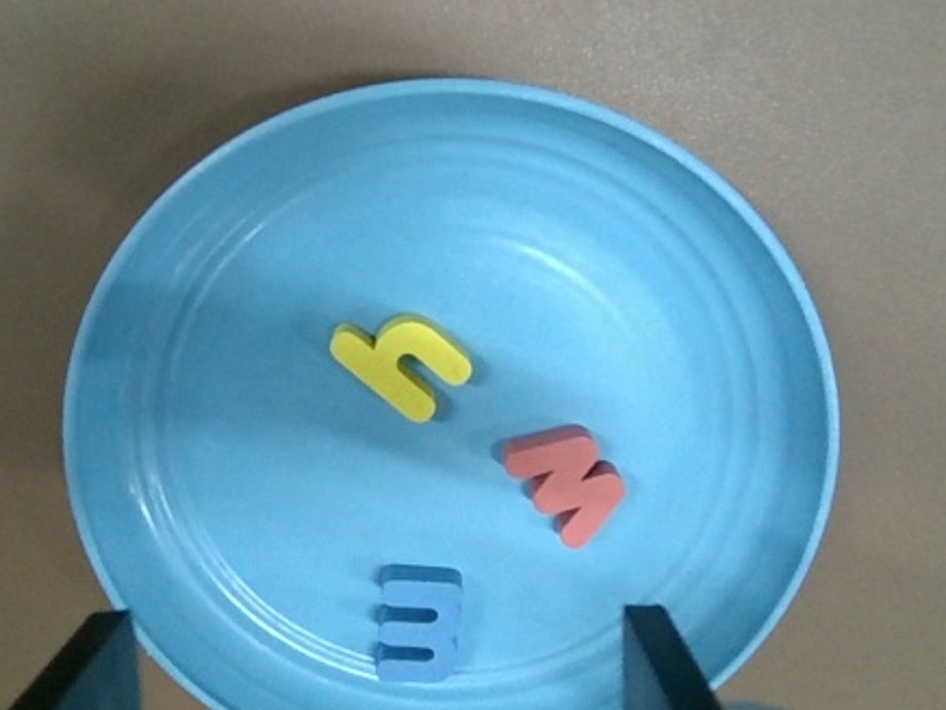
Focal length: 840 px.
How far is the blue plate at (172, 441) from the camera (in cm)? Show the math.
Physical size: about 19.3 cm
Edges: (64, 432), (838, 432)
Size in pixels = 838 - 64 = 774 px
Distance from the camera = focal length * physical size / size in pixels = 840 * 19.3 / 774 = 20.9 cm
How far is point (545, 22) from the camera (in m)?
0.205
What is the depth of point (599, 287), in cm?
22.0
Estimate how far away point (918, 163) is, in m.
0.214
